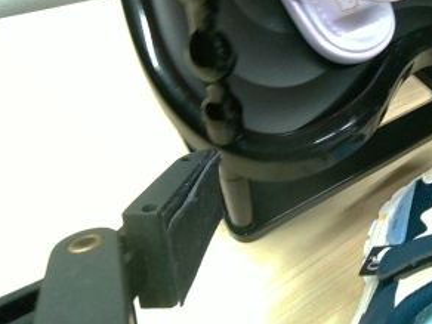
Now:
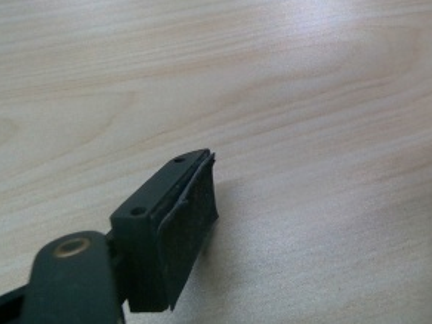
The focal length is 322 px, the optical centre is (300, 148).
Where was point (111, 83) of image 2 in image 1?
out of view
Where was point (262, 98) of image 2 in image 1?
out of view
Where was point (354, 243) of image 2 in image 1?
out of view
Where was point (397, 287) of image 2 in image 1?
out of view
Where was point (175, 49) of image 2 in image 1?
out of view
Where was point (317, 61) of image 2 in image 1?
out of view
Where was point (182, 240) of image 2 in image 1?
on the gripper
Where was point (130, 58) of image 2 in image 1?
out of view
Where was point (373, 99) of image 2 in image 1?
out of view
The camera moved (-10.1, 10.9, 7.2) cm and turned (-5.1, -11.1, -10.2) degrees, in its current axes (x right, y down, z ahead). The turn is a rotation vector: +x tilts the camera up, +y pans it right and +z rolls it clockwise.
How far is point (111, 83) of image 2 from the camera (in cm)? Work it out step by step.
Same point in image 1: out of view, so can't triangulate
Estimated depth ≈ 13.1 cm
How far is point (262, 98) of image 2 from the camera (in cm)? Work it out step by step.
Same point in image 1: out of view, so can't triangulate
Estimated depth ≈ 12.8 cm
